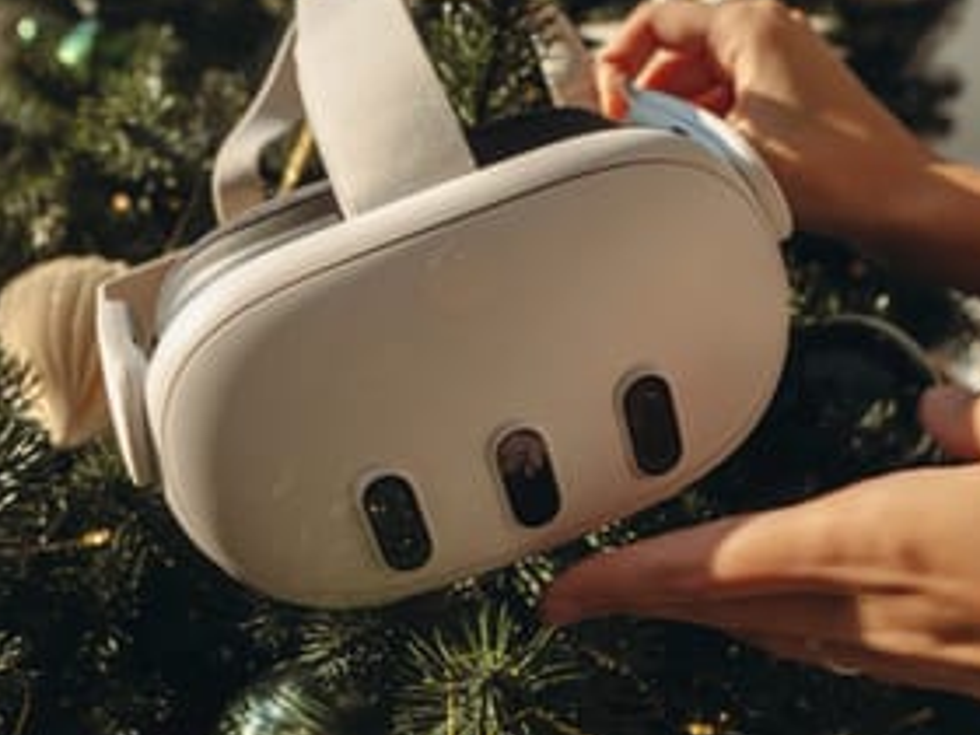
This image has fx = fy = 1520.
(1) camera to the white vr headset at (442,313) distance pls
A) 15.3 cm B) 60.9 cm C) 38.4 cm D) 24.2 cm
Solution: C
